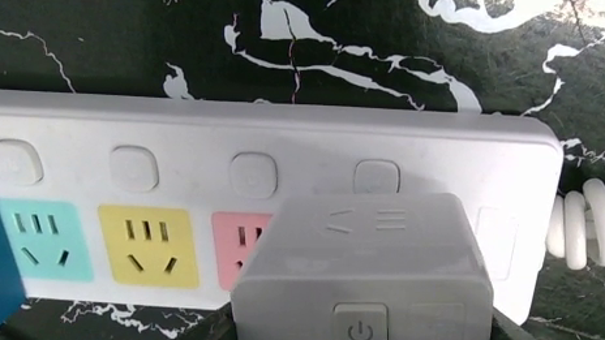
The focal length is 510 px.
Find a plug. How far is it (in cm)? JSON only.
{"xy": [363, 292], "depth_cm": 11.1}
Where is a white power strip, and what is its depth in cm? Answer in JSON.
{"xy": [140, 201], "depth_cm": 18.0}
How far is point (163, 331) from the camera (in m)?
0.247
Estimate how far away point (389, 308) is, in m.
0.112
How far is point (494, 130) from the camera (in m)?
0.164
